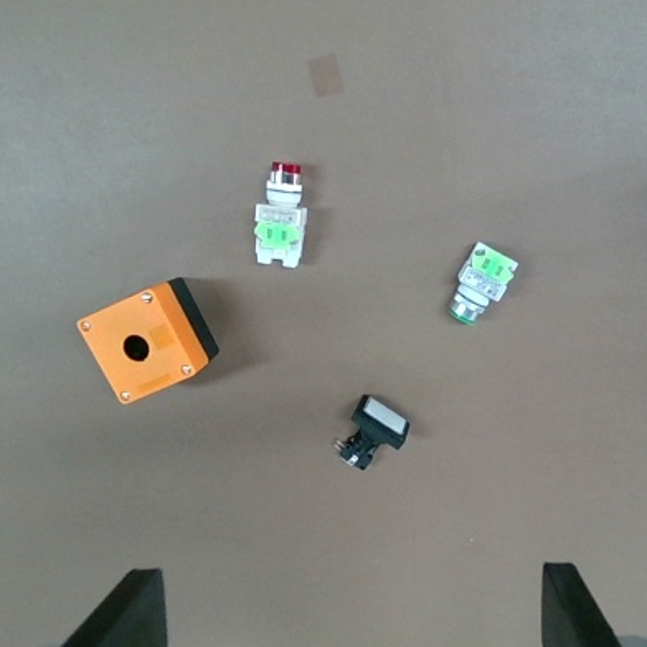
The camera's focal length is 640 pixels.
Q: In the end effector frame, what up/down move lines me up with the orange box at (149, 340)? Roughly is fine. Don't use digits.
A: Three centimetres up.
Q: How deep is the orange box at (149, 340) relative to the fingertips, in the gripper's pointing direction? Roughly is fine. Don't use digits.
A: Thirty-four centimetres.
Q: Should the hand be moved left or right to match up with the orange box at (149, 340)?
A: Left.
